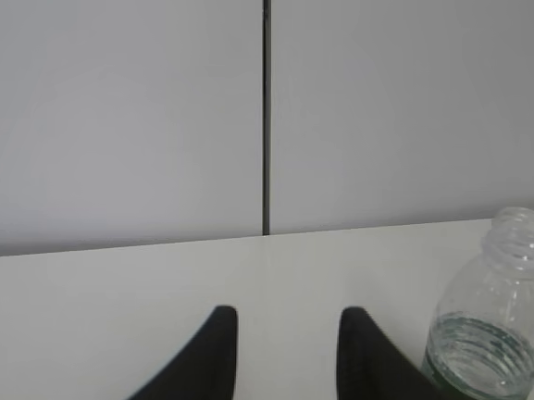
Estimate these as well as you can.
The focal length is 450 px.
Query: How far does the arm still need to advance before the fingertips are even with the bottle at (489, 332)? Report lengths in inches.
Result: 4in
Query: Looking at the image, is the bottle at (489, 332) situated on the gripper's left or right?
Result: Right
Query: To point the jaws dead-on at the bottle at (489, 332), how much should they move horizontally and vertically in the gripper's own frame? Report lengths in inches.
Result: Right by 4in and down by 3in
